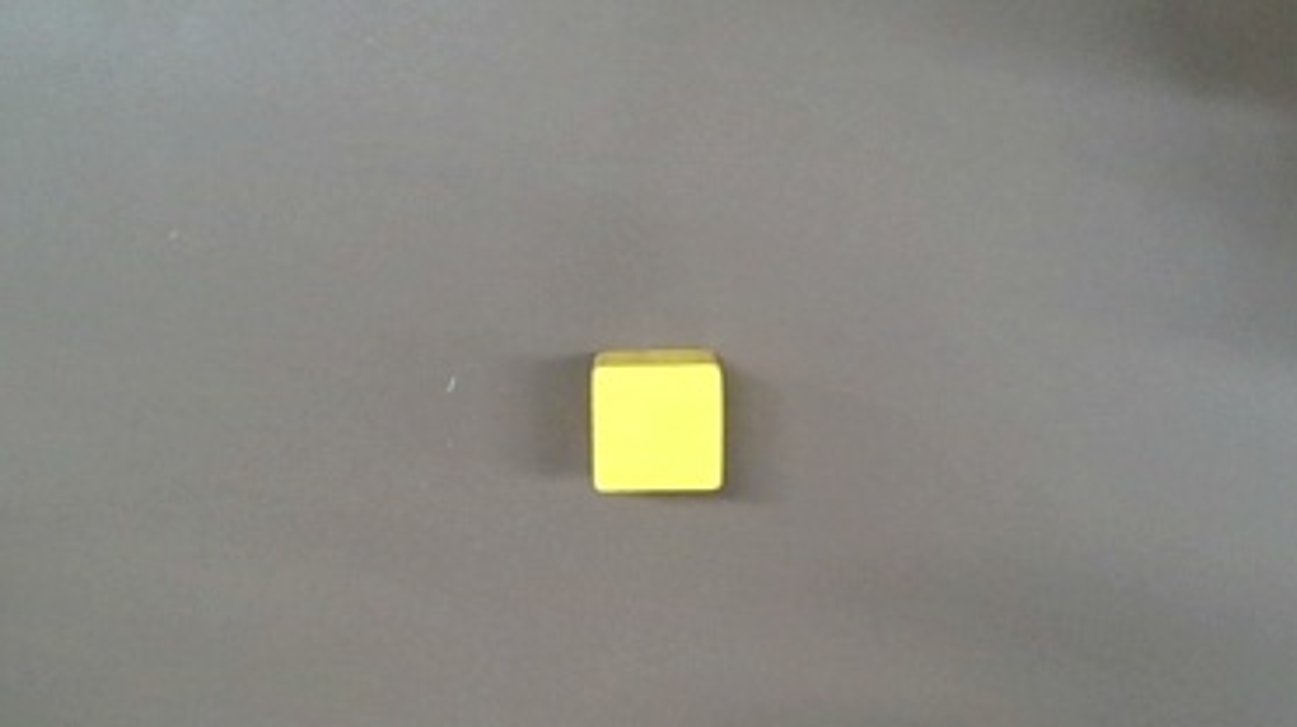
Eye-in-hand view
the block width: 5.3 centimeters
viewer distance to the block: 51.8 centimeters
